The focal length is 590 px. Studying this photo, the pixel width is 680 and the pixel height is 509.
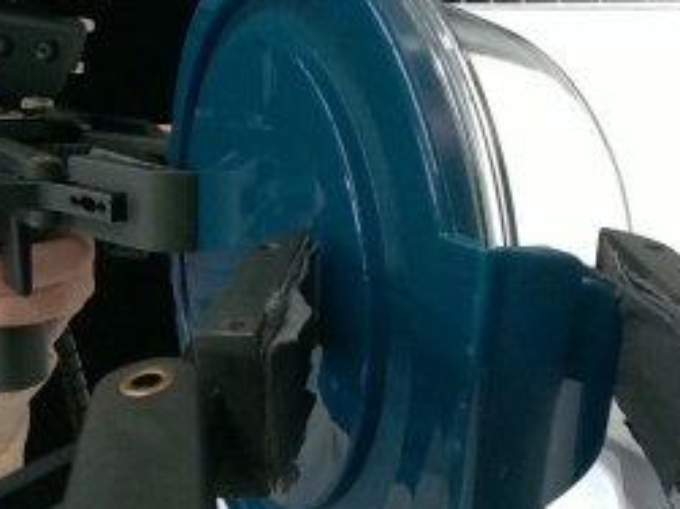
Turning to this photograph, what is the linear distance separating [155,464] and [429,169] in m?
0.044

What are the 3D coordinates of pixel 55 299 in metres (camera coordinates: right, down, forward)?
(-0.107, 0.017, 0.236)

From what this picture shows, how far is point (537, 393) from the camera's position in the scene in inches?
2.75

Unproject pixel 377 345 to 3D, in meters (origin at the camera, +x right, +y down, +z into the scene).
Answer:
(0.006, 0.013, 0.085)

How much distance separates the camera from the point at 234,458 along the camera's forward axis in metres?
0.068

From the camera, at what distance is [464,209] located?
0.236ft

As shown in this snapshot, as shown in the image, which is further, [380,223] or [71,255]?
[71,255]

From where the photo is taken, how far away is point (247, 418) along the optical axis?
69 mm

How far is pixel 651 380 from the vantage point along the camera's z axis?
2.85 inches

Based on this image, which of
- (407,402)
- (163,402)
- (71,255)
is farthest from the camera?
(71,255)

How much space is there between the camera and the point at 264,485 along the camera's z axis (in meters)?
0.068

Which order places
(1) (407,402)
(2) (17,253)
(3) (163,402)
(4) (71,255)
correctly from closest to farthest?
(3) (163,402) < (1) (407,402) < (2) (17,253) < (4) (71,255)

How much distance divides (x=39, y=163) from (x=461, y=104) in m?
0.143

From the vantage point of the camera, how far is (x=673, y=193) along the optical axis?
0.283 metres

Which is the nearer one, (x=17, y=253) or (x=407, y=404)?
(x=407, y=404)

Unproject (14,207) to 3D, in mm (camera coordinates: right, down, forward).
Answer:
(-93, -14, 180)

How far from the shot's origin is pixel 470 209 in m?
0.072

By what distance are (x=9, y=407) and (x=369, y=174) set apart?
0.261 meters

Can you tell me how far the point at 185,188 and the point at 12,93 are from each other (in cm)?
10.1

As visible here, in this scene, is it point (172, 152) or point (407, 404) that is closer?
point (407, 404)

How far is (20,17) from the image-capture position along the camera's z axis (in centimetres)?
21.2

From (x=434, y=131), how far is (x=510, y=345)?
0.028m

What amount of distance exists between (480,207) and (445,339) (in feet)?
0.057
